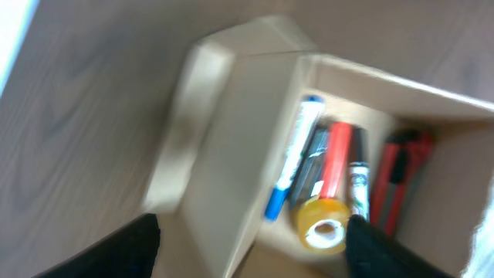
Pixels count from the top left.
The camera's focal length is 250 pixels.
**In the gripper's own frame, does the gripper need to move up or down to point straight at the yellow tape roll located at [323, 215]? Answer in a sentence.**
To aim directly at the yellow tape roll located at [323, 215], the end effector must shift, in its own frame, down.

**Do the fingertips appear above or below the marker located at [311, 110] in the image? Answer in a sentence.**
The fingertips appear below the marker located at [311, 110] in the image.

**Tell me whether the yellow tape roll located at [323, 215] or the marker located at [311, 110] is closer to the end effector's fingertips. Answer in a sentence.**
When the yellow tape roll located at [323, 215] and the marker located at [311, 110] are compared by distance to the fingertips, the closer is the yellow tape roll.

